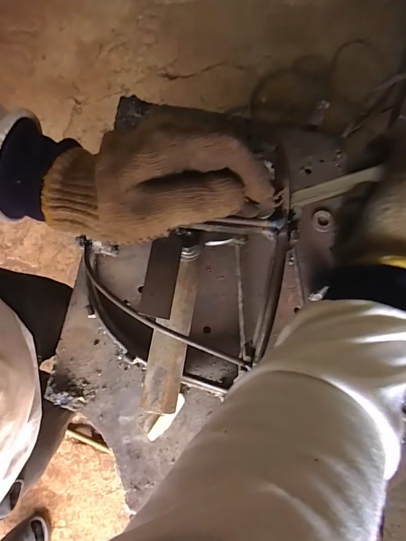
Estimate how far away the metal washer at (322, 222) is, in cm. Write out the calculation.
Edge pixels: (322, 209), (322, 232)
Actual size ≈ 2.6 cm
Size in the image = 232 − 209 = 23 px
Focal length ≈ 350 px
Depth = focal length × actual size ÷ size in the image = 350 × 2.6 ÷ 23 = 39.6 cm
